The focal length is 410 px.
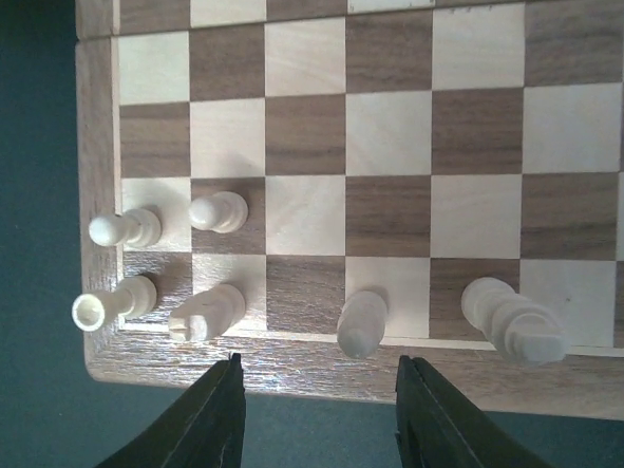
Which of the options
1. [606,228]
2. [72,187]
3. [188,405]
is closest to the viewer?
[188,405]

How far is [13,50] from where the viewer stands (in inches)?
7.99

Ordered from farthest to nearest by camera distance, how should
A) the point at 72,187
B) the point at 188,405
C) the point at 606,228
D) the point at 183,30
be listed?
the point at 72,187
the point at 183,30
the point at 606,228
the point at 188,405

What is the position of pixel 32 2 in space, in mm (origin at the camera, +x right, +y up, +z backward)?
(-138, 114, -200)

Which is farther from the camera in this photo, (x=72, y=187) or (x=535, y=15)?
(x=72, y=187)

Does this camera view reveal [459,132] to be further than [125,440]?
No

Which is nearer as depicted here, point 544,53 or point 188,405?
point 188,405

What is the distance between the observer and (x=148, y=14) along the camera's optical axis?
163mm

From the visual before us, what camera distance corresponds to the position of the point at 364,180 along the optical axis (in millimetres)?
152

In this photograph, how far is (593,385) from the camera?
0.142m

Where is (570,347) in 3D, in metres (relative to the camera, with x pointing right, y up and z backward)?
(0.090, -0.039, -0.143)

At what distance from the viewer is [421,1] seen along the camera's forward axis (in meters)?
0.145

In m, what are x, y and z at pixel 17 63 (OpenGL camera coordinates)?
(-0.147, 0.085, -0.203)

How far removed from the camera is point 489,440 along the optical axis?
5.7cm

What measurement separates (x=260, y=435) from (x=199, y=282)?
0.261ft

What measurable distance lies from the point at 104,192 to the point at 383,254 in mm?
117

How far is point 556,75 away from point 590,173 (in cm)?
3.5

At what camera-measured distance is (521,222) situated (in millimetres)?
144

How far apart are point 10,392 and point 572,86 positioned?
11.34 inches

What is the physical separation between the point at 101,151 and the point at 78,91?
2.7cm

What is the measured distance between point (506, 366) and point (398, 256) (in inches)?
2.14

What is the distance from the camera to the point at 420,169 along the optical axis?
148 millimetres

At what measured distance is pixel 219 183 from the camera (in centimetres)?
16.1
